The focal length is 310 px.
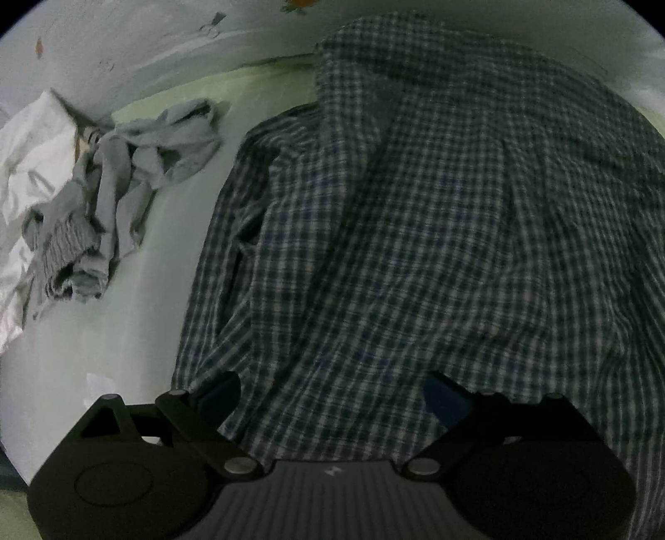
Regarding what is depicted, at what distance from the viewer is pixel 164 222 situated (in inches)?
11.30

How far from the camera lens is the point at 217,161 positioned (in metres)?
0.30

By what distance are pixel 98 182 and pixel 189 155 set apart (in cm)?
11.9

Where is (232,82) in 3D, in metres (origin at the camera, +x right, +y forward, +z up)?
(-0.153, 0.372, 0.340)

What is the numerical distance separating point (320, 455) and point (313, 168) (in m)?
0.18

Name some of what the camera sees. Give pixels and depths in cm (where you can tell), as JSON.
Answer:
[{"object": "blue-and-white checked cotton shirt", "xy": [416, 233], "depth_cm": 20.3}, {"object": "crumpled grey knit garment", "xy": [121, 175], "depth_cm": 27.8}, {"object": "rumpled white cloth", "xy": [29, 166]}]

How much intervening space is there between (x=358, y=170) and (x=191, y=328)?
17.0 centimetres

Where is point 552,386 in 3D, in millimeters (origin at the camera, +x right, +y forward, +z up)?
(129, 144, -49)

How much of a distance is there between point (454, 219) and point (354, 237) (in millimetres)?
71

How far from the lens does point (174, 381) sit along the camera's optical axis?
210mm

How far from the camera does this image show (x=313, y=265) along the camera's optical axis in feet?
0.60

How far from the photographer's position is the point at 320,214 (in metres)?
0.18

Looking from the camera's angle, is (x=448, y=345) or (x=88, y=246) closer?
(x=448, y=345)

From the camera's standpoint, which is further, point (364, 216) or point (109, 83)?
point (109, 83)

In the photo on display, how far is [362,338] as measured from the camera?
189 mm

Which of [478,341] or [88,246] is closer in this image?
[478,341]

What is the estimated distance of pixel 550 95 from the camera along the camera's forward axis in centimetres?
20.6

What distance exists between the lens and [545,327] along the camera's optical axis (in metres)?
0.16
